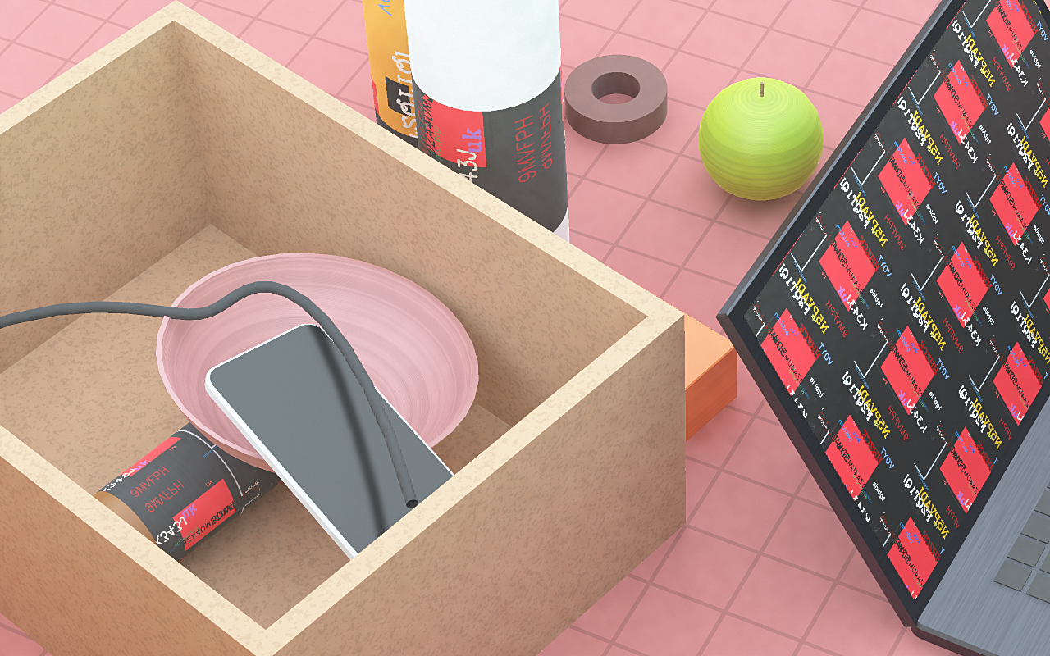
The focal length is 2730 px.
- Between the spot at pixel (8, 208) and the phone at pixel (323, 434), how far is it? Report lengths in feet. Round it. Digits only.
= 1
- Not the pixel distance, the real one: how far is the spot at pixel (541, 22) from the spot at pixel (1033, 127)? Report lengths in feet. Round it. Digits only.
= 1
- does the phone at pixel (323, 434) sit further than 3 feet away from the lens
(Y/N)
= Y.
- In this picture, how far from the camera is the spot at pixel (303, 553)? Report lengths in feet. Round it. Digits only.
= 5
